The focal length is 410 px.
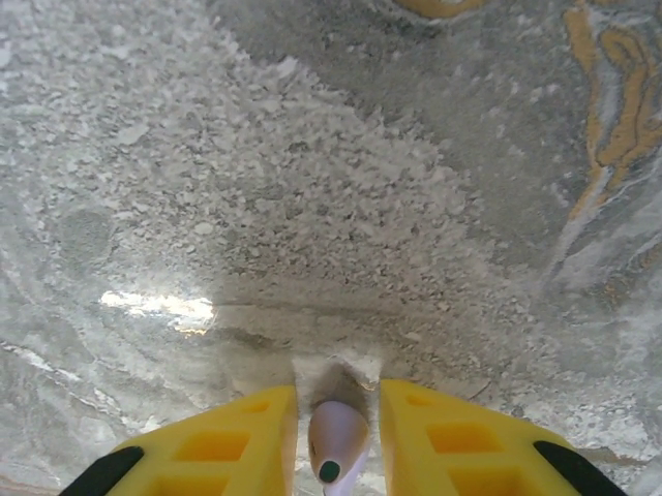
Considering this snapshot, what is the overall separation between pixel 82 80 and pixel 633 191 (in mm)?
99

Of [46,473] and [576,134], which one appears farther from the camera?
[46,473]

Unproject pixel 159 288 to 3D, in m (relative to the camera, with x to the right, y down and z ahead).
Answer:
(-0.036, 0.008, 0.083)

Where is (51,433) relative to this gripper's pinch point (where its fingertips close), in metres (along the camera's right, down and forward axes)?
(-0.071, 0.010, 0.005)

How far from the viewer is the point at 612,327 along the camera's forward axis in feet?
0.28

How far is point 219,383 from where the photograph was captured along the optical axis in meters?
0.09

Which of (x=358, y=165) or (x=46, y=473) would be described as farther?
(x=46, y=473)

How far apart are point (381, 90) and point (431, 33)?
0.01 meters

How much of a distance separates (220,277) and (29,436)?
0.228 ft

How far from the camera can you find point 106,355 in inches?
3.52

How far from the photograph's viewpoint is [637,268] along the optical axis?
7.9 cm

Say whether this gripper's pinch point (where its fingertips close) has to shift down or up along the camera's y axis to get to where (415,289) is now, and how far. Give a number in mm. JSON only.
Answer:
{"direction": "up", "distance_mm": 27}

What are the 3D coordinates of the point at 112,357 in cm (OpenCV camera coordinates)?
(-4.9, 2.5, 9.0)

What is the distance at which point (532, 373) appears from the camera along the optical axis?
0.294ft

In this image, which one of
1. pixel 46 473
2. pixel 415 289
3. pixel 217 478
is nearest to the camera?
pixel 217 478

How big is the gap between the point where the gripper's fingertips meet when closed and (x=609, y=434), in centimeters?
6.6

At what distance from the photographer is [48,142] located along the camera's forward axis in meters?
0.07

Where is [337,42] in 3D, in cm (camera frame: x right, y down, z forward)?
(0.1, -3.3, 6.4)

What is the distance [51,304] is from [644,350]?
0.419ft

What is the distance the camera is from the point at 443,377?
9.0 centimetres

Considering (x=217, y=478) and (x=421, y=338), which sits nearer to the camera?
(x=217, y=478)

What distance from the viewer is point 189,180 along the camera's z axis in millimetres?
74

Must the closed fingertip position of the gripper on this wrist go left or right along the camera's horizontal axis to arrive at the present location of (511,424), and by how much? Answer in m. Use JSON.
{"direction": "right", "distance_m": 0.030}

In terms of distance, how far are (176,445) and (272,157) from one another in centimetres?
5.1

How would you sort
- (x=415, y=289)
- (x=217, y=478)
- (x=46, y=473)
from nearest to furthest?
(x=217, y=478), (x=415, y=289), (x=46, y=473)

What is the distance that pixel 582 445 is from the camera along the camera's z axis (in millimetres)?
98
